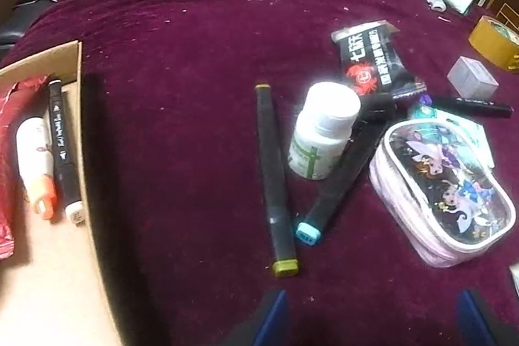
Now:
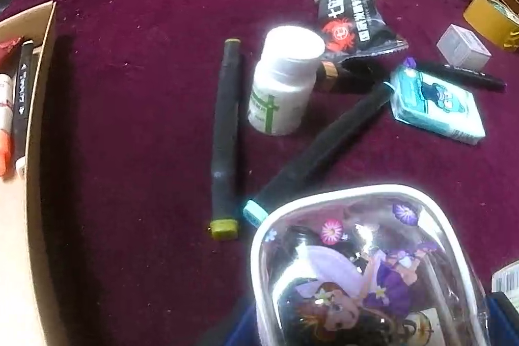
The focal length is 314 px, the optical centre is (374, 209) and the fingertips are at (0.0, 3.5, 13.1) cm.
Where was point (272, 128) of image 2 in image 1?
[313, 174]
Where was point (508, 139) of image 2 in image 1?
[517, 164]
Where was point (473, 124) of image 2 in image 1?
[483, 155]
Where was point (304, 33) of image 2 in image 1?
[341, 91]
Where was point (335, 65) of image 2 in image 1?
[361, 108]
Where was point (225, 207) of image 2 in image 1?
[284, 249]
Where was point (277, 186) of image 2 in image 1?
[323, 225]
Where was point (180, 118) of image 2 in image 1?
[226, 164]
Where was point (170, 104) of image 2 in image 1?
[214, 149]
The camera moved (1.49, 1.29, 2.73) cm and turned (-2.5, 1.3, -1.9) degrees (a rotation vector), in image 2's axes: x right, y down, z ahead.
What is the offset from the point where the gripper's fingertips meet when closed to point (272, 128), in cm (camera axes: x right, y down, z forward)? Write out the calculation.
In image 1: (313, 174)
Lens distortion: too large to triangulate
Depth ~ 16.5 cm
Right of the camera ~ -5.7 cm
Down from the camera ~ -4.5 cm
Offset = (right, down, depth) - fingertips = (-5.7, -4.5, 16.5) - (0.0, 3.5, 13.1) = (-5.7, -8.0, 3.4) cm
Would closing now pinch that exact spot? no
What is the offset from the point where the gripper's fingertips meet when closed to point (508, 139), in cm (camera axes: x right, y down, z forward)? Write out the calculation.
In image 1: (517, 164)
Lens distortion: too large to triangulate
Depth ~ 28.1 cm
Right of the camera ~ 13.0 cm
Down from the camera ~ -6.8 cm
Offset = (right, down, depth) - fingertips = (13.0, -6.8, 28.1) - (0.0, 3.5, 13.1) = (13.0, -10.3, 15.0) cm
Would closing now pinch that exact spot? no
